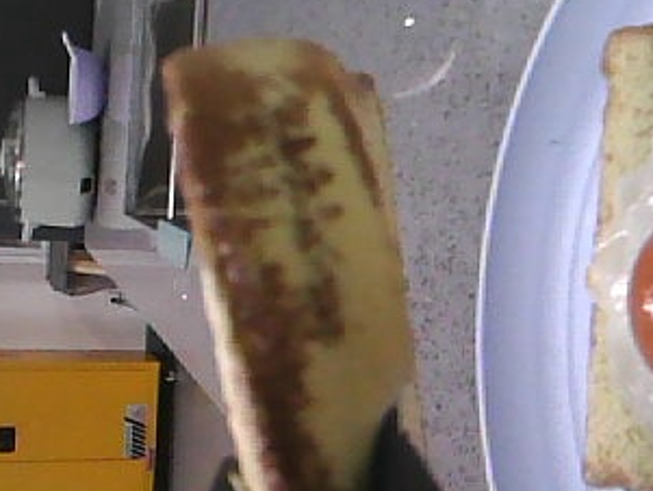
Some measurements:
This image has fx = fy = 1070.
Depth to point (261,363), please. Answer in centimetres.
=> 9.1
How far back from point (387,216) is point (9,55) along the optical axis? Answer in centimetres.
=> 186.4
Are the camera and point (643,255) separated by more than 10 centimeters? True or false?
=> true
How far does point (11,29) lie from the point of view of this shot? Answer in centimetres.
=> 194.9
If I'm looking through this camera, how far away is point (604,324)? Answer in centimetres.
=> 24.6
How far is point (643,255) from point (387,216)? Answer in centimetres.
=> 13.6
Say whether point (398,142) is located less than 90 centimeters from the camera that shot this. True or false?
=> true
